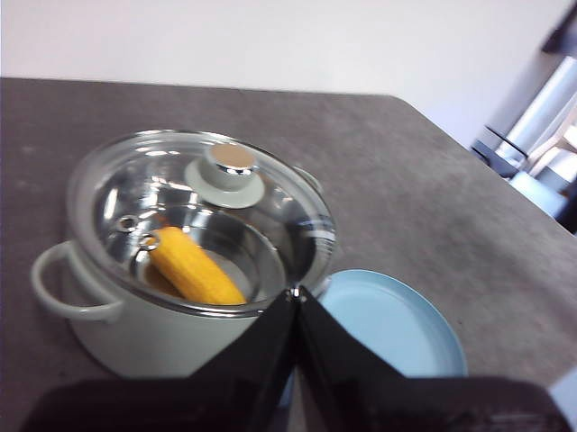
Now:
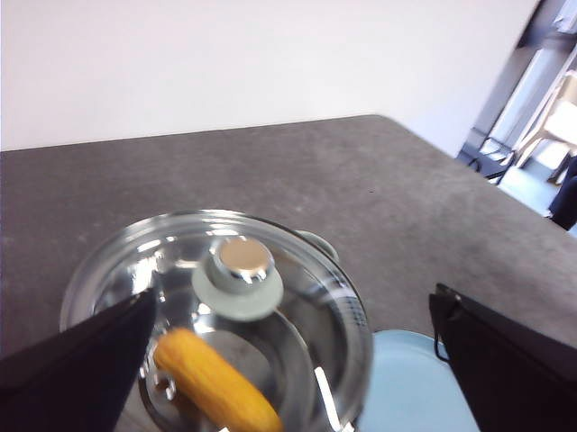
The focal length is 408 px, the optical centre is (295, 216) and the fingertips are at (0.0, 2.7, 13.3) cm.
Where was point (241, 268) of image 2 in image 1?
[227, 164]
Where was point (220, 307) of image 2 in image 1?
[206, 195]
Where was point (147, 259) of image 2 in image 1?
[152, 167]
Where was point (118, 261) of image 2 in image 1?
[126, 160]
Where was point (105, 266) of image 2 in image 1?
[113, 162]
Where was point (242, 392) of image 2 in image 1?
[218, 279]
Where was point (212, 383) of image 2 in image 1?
[192, 268]
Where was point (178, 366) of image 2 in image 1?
[166, 254]
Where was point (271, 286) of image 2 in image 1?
[253, 187]
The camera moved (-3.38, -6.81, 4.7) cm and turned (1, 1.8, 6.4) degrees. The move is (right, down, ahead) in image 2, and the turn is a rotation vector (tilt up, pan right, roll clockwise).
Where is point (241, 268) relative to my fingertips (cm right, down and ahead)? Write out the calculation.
Match in image 1: (227, 164)
Lens distortion: small
Corrected for the turn = (227, 164) rotated by (-1, -1.8, -6.4) degrees = (209, 180)
Shift in y = 180 - 268 = -88 px
Pixels from centre = 180 - 216 = -36 px
Depth = (focal length × move down - pixels from centre × move ahead) / shift = (408 × (-6.81) - (-36) × 4.7) / (-88) = (-2778.48 - (-169.2)) / (-88) = -2609.28 / (-88) = 29.7 cm
Right of the camera = (x - centre x) × depth / focal length = (241 - 295) × 29.7 / 408 = -3.9 cm
Down from the camera = (y - centre y) × depth / focal length = (268 - 216) × 29.7 / 408 = 3.8 cm
From the fingertips = (right, down, depth) - fingertips = (-3.9, 3.8, 29.7) - (0.0, 2.7, 13.3) = (-3.9, 1.1, 16.4) cm
Would closing now pinch that exact spot? no
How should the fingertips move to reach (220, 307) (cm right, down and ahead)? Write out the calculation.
Match in image 1: (206, 195)
Lens distortion: small
Corrected for the turn = (206, 195) rotated by (-1, -1.8, -6.4) degrees = (191, 213)
Shift in y = 213 - 307 = -94 px
Pixels from centre = 213 - 216 = -3 px
Depth = (focal length × move down - pixels from centre × move ahead) / shift = (408 × (-6.81) - (-3) × 4.7) / (-94) = (-2778.48 - (-14.1)) / (-94) = -2764.38 / (-94) = 29.4 cm
Right of the camera = (x - centre x) × depth / focal length = (220 - 295) × 29.4 / 408 = -5.4 cm
Down from the camera = (y - centre y) × depth / focal length = (307 - 216) × 29.4 / 408 = 6.6 cm
From the fingertips = (right, down, depth) - fingertips = (-5.4, 6.6, 29.4) - (0.0, 2.7, 13.3) = (-5.4, 3.9, 16.1) cm
Would closing now pinch that exact spot? no
